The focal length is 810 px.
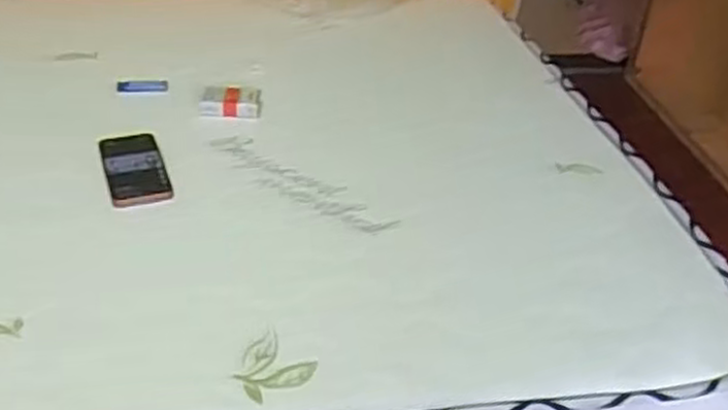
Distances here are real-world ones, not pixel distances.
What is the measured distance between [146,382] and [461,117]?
2.144 ft

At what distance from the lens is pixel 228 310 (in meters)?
0.86

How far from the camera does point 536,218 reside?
40.47 inches

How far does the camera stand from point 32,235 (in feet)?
3.14

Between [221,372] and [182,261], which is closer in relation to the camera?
[221,372]

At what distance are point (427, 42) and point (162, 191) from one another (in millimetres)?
585

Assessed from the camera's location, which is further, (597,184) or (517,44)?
(517,44)

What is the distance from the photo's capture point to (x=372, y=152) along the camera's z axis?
3.764ft

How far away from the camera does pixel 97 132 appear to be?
3.764ft

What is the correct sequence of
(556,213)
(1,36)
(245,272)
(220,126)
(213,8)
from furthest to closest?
(213,8) → (1,36) → (220,126) → (556,213) → (245,272)

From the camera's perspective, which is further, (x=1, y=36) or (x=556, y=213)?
(x=1, y=36)

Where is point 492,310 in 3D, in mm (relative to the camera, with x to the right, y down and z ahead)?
(143, 117, 900)

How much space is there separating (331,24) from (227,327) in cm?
75.7

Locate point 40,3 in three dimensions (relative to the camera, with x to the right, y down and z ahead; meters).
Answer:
(-0.629, -0.392, 1.577)

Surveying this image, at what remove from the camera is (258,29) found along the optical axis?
4.752ft

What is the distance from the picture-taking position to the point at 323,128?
1187mm

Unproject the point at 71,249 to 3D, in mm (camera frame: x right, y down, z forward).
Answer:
(-338, 52, 934)

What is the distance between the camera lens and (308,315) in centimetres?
86.8

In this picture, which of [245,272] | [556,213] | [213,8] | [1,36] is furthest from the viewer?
[213,8]

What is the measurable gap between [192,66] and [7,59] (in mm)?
298

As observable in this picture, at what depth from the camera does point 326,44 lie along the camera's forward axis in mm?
1376

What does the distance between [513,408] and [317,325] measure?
218 millimetres

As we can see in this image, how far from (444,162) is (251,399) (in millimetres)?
490
